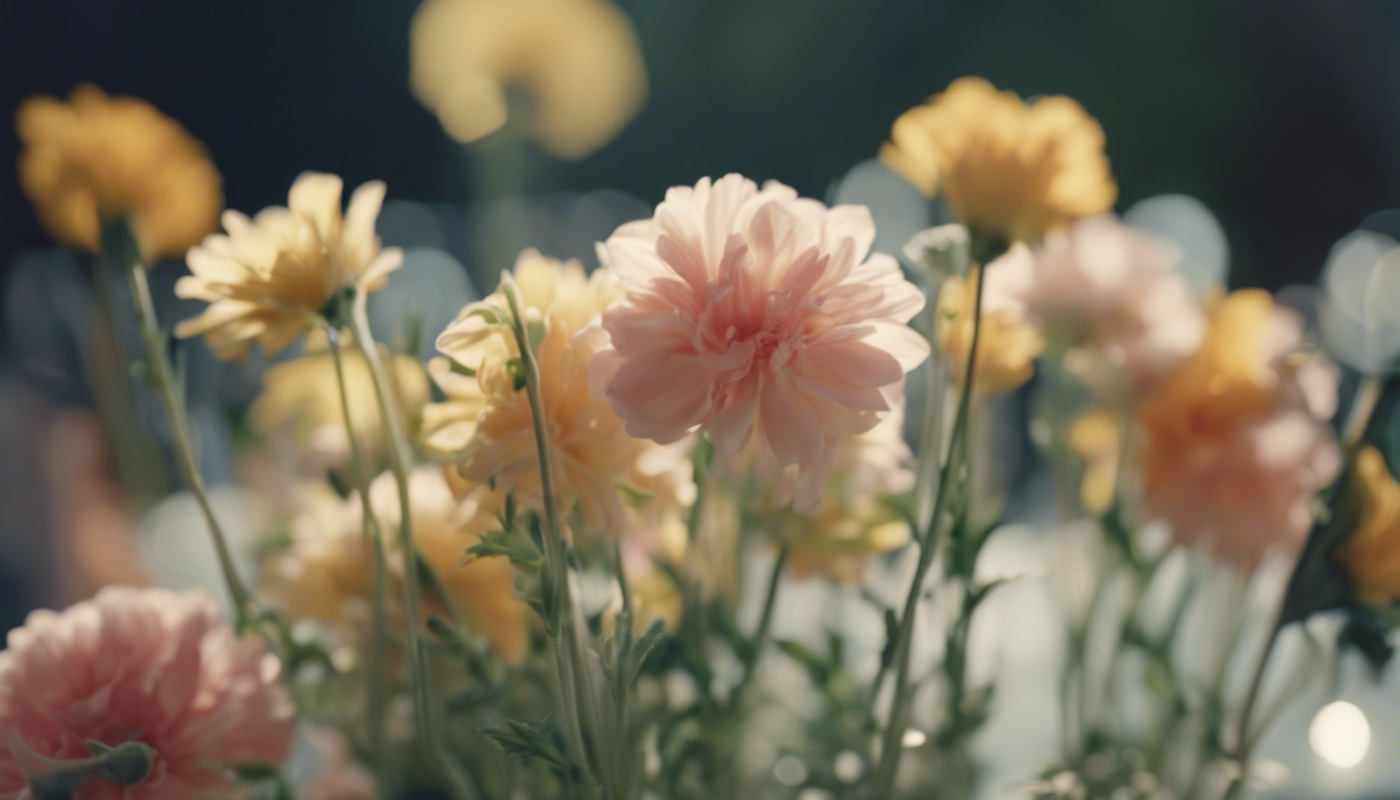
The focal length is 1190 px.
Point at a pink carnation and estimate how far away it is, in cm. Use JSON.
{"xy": [756, 325], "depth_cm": 25.7}
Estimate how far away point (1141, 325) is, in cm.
39.7
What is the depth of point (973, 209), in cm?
29.9
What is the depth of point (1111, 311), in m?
0.395
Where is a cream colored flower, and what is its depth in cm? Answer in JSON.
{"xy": [561, 397], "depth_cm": 27.0}
